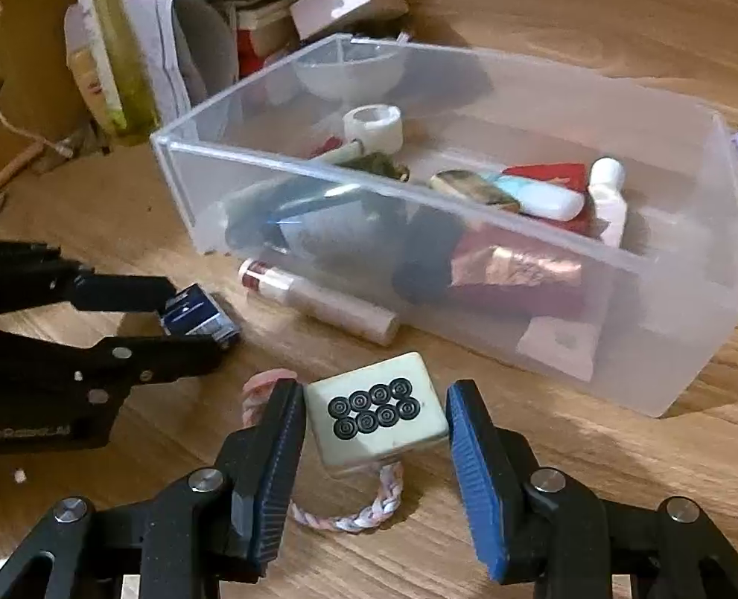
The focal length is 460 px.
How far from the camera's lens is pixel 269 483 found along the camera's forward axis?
80 mm

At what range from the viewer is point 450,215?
0.141m

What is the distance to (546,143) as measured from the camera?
25.8 centimetres

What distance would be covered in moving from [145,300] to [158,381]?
61mm

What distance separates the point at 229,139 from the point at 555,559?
24.2 centimetres

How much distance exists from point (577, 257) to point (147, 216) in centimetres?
27.4

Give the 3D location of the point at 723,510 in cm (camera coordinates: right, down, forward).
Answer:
(13.4, 8.2, 12.2)

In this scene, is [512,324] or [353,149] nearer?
[512,324]

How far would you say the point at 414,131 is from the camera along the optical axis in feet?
0.998

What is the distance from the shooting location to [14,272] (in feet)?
0.513

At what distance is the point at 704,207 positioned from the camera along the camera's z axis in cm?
18.8

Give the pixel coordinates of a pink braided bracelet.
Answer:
(339, 513)

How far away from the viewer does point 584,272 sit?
127mm

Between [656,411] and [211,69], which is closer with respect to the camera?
[656,411]

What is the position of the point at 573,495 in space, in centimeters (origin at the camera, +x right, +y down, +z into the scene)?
(3.7, 3.6, 7.2)

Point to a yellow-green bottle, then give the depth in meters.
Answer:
(112,40), 0.307 meters

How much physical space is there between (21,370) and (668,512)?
169mm

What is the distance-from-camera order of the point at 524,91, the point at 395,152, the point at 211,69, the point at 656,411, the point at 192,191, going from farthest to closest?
the point at 211,69 → the point at 395,152 → the point at 524,91 → the point at 192,191 → the point at 656,411

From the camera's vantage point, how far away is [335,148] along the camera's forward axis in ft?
0.913

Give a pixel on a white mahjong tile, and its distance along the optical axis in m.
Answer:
[377,420], 0.114 m
